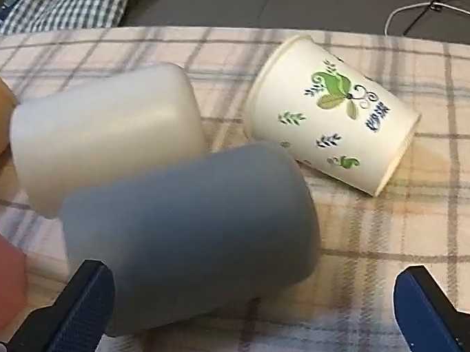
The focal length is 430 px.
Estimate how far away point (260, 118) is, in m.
0.227
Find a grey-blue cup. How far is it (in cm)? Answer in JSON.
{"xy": [187, 235], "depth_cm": 16.1}
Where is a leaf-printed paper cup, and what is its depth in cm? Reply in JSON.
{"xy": [332, 118], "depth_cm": 21.0}
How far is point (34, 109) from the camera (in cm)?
21.1
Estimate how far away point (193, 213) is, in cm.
16.4
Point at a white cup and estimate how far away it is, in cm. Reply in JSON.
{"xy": [108, 136], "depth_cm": 20.8}
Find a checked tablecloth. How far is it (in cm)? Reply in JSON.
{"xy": [428, 242], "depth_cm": 21.6}
